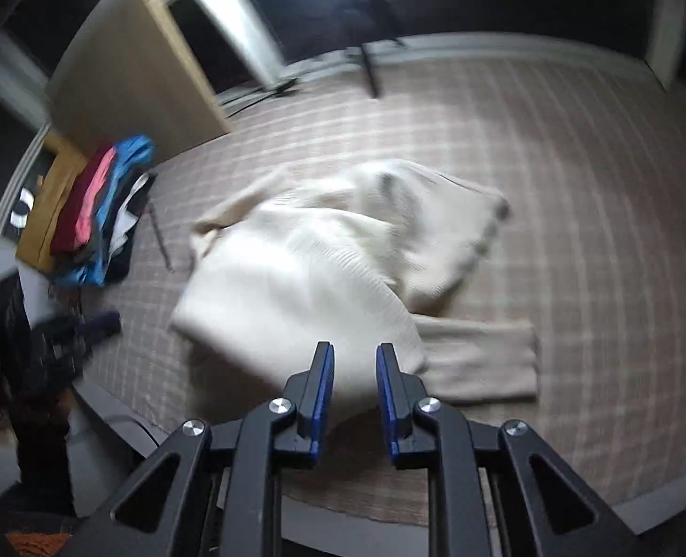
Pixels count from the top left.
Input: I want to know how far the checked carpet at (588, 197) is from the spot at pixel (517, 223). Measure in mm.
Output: Roughly 115mm in a straight line.
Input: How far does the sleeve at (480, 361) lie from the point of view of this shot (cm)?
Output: Somewhere near 23.5cm.
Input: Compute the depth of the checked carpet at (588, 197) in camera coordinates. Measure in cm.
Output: Roughly 23.9cm from the viewpoint.
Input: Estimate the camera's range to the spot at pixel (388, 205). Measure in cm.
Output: 31.5cm.
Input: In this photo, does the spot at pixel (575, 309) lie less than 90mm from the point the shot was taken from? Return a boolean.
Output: false
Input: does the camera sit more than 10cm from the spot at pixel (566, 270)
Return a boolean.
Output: true
